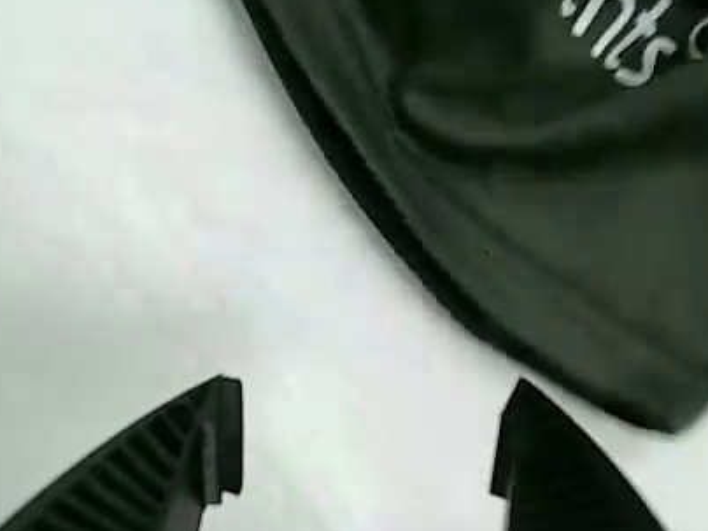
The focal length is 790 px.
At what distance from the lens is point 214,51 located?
0.674 feet

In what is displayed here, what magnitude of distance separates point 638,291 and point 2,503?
7.92 inches

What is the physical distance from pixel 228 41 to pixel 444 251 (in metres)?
0.078

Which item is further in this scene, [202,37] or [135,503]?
[202,37]

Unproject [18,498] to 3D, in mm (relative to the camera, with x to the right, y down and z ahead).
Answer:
(-108, 75, 245)

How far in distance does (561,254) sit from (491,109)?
0.040 metres

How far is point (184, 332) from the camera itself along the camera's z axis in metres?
0.224

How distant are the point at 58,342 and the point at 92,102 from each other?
72mm

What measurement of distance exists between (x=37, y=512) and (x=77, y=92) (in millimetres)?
148

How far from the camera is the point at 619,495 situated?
4.02 inches

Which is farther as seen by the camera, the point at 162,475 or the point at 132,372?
the point at 132,372

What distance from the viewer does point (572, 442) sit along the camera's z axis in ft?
0.377

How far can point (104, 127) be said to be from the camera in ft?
0.703

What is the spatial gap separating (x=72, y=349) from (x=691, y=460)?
0.173 meters

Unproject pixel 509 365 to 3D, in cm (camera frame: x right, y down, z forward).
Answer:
(4.0, 2.6, 21.2)

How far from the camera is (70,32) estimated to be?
210 millimetres

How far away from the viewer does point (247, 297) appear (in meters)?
0.219

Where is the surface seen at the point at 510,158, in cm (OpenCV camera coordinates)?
(3.8, -2.6, 20.0)

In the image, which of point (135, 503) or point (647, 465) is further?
point (647, 465)

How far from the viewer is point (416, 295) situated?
0.211 meters

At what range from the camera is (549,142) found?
0.649ft
